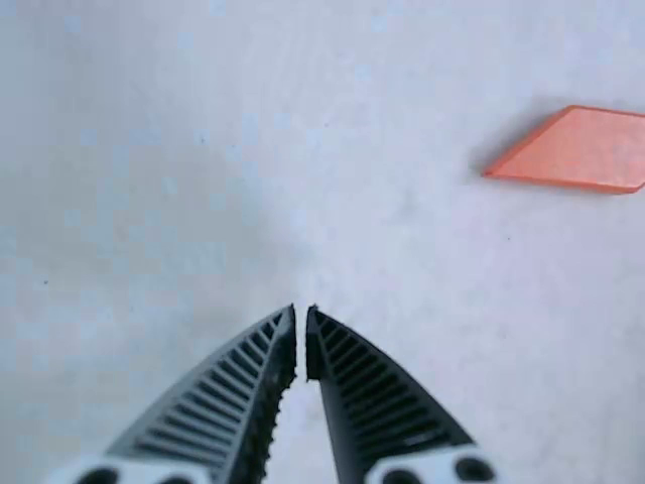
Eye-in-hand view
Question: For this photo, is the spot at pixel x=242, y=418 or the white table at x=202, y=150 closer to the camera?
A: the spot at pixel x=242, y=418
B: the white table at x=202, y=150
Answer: A

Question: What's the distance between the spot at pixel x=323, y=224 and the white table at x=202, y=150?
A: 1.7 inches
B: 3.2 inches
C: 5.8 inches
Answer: A

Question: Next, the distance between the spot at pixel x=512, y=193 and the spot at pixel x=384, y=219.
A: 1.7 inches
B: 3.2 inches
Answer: A

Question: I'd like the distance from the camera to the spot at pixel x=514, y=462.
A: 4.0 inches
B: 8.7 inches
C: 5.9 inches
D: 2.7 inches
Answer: C

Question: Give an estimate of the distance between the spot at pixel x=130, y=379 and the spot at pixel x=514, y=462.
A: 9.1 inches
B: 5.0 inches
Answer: B

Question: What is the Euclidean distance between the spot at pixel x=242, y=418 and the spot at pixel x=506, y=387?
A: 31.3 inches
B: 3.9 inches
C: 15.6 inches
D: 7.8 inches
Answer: B

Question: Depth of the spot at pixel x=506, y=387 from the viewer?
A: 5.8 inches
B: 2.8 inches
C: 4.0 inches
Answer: A

